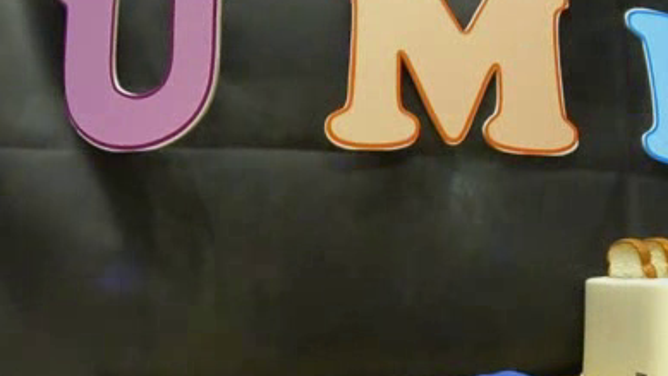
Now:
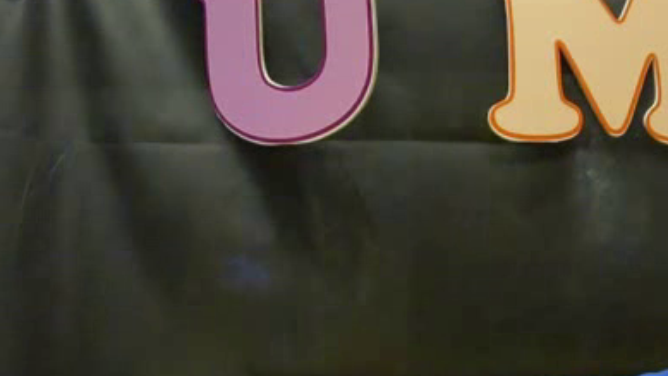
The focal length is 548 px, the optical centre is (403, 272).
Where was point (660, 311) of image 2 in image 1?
[499, 314]
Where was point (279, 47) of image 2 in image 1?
[131, 54]
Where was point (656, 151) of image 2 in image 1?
[496, 159]
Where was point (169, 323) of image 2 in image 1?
[21, 327]
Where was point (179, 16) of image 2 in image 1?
[42, 21]
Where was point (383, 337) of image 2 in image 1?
[223, 340]
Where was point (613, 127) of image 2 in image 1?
[451, 136]
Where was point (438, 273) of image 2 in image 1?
[274, 278]
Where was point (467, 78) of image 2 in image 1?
[313, 86]
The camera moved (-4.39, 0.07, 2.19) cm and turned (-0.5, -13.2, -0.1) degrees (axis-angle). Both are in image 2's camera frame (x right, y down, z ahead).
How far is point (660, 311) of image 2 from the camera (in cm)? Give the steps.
Match in image 1: (499, 314)
Lens distortion: too large to triangulate
Estimated depth: about 61.9 cm
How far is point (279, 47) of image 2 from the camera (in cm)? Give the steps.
Match in image 1: (131, 54)
Lens distortion: too large to triangulate
Estimated depth: about 57.4 cm
